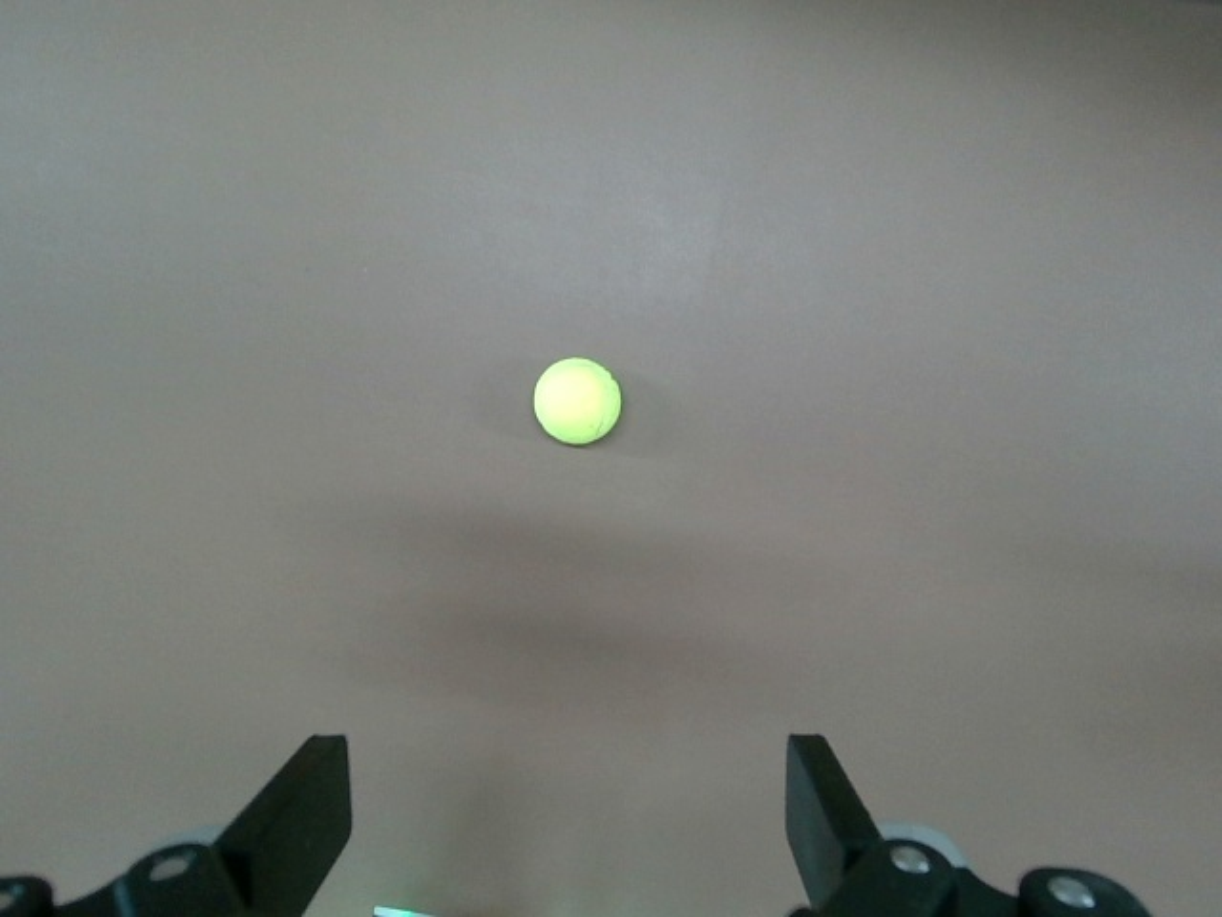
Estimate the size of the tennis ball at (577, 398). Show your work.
Real size ≈ 6.6 cm
Edge pixels: (577, 358), (577, 444)
Apparent size = 444 - 358 = 86 px
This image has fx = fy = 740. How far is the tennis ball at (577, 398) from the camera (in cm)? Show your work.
Depth = focal length · real size / apparent size = 740 · 6.6 / 86 = 56.8 cm
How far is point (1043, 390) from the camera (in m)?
0.587
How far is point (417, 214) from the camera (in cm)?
57.5
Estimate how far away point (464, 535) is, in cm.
61.3
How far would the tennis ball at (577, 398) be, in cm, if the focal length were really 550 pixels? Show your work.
Depth = focal length · real size / apparent size = 550 · 6.6 / 86 = 42.2 cm
